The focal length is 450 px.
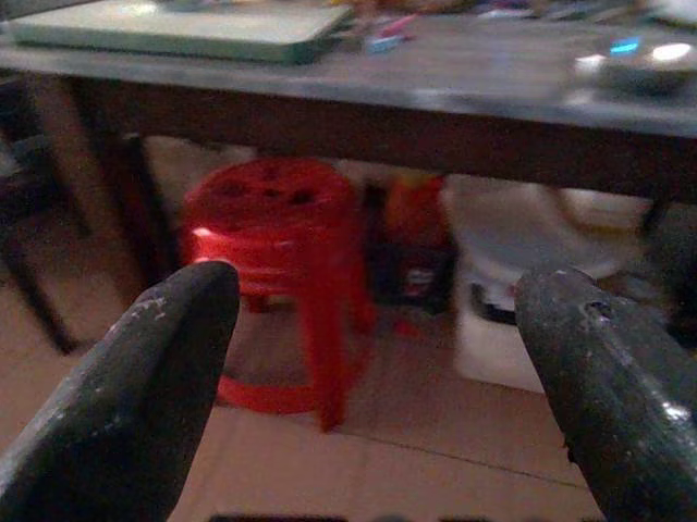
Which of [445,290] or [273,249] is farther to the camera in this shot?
[445,290]

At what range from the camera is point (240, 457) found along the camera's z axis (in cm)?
86.0

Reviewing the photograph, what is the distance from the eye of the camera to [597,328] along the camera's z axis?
0.07 m

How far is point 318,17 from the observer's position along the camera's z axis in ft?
1.81

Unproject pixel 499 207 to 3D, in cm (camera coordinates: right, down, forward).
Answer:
(33.5, -12.2, 102.0)

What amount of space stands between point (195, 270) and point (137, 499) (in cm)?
4.2

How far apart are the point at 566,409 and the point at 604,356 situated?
1.5cm

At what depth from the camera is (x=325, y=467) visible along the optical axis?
0.85 meters

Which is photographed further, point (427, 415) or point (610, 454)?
point (427, 415)

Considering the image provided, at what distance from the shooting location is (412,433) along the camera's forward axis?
35.73 inches

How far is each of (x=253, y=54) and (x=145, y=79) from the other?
0.382 feet

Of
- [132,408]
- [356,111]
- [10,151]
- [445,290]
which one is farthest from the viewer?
[445,290]

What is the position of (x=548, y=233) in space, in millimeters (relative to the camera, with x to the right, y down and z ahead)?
(419, -58, 953)

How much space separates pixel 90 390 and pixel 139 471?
0.01m

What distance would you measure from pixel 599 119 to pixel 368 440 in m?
0.73

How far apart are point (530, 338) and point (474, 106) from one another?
35.5 centimetres

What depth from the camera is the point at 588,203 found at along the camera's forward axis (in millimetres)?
937

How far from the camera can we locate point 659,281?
91.8cm

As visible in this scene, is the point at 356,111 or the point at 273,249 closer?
the point at 356,111

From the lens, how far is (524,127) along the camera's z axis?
411mm

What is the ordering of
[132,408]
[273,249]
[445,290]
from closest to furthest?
1. [132,408]
2. [273,249]
3. [445,290]

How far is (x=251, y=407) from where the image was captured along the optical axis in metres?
0.84

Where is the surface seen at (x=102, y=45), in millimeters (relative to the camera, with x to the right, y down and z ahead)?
(-278, -239, 485)
